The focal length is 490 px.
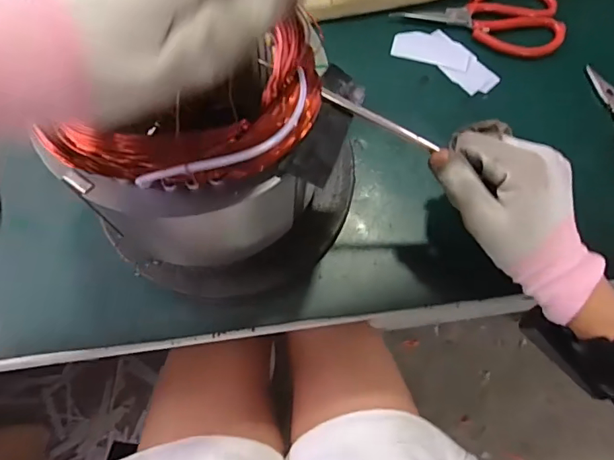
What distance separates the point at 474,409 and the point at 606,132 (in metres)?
0.75

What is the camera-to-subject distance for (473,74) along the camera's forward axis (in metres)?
0.42

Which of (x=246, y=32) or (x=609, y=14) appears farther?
(x=609, y=14)

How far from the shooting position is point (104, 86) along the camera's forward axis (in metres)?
0.14

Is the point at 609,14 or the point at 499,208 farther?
the point at 609,14

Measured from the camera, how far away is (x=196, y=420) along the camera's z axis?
1.802 ft

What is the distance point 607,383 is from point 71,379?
99.1 centimetres

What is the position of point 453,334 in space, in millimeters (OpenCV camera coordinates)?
(314, 216, 1062)

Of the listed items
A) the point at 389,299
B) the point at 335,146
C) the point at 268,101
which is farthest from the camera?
the point at 389,299

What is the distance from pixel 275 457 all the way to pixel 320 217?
0.973 ft

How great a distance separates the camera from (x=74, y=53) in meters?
0.14

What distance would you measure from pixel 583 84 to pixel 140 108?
1.341ft

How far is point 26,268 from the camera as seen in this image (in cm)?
39.2

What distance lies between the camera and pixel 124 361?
1052mm

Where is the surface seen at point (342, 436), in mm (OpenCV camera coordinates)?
(36, 200, 510)

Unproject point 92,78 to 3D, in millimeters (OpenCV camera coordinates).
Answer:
(-62, -44, 141)

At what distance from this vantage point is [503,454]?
3.413 ft

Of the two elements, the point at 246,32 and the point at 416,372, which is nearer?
the point at 246,32

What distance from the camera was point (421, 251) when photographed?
38.3 centimetres

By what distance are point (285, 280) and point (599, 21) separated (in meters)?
0.38

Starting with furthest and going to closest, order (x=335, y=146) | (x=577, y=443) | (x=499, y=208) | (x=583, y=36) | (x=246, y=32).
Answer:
1. (x=577, y=443)
2. (x=583, y=36)
3. (x=499, y=208)
4. (x=335, y=146)
5. (x=246, y=32)

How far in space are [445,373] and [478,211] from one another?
0.82m

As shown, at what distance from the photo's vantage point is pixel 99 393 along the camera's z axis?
3.399 ft
